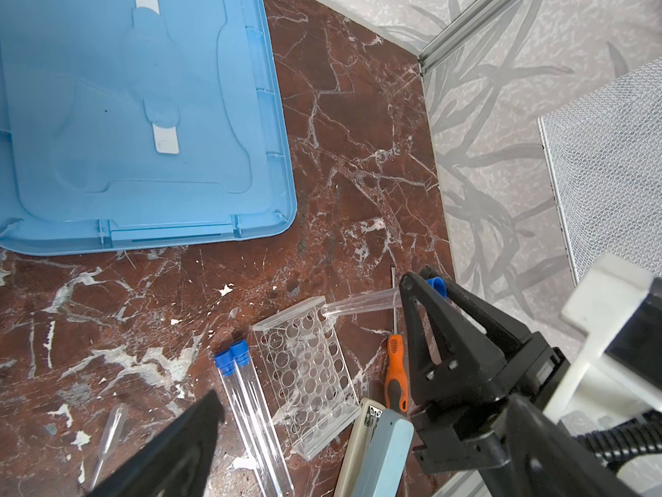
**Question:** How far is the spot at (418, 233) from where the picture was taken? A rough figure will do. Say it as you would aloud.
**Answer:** nineteen inches

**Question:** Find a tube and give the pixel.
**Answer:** (360, 304)

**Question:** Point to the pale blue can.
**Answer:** pale blue can not found

